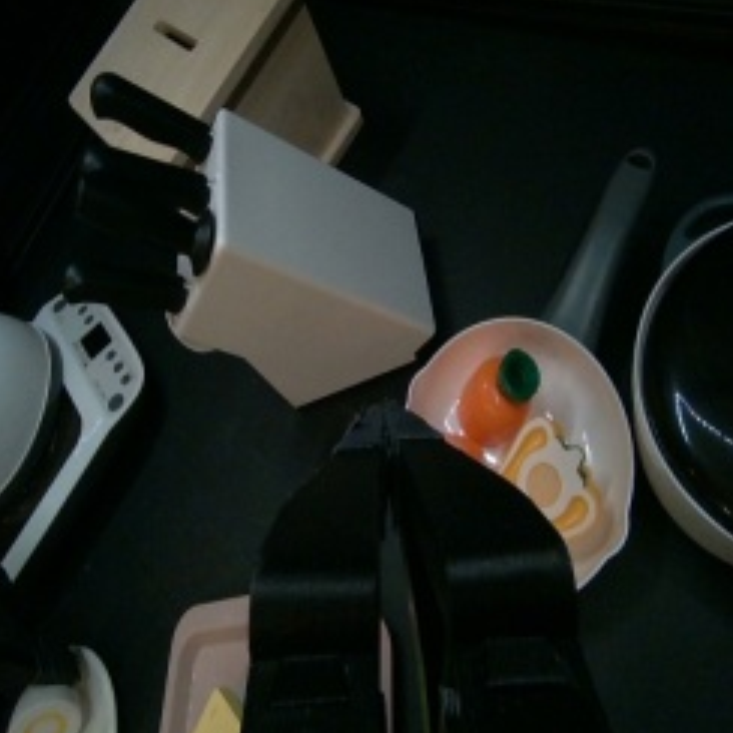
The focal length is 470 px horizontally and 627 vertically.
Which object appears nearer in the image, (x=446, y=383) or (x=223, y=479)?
(x=446, y=383)

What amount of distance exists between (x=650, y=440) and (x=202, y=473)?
0.965 ft

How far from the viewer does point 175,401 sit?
1.297 ft

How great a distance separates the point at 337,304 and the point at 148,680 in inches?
9.35

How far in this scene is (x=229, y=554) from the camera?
12.82 inches

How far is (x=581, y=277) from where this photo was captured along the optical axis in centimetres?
25.7

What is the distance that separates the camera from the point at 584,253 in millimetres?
259

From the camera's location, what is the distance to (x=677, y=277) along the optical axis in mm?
220

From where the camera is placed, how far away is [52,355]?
0.414 meters

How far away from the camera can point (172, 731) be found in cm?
28.8

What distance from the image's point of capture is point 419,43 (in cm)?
41.2

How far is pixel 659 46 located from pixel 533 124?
0.282 feet

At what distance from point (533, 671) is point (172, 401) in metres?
0.378

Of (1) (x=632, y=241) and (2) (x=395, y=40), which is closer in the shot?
(1) (x=632, y=241)

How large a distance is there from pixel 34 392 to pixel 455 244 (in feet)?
1.172

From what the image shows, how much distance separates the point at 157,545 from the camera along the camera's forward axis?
353mm

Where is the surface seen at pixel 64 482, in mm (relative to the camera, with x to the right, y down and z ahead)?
(-240, 69, 367)

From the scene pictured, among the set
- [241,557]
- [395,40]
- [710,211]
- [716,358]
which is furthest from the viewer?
[395,40]

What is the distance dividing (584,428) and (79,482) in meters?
0.363

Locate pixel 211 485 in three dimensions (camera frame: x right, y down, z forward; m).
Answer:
(-0.116, 0.067, 0.351)

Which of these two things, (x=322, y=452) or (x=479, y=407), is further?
(x=322, y=452)

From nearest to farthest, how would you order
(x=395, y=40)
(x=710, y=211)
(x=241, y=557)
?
(x=710, y=211), (x=241, y=557), (x=395, y=40)

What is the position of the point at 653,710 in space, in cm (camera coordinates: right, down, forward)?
(13.0, 11.7, 21.2)
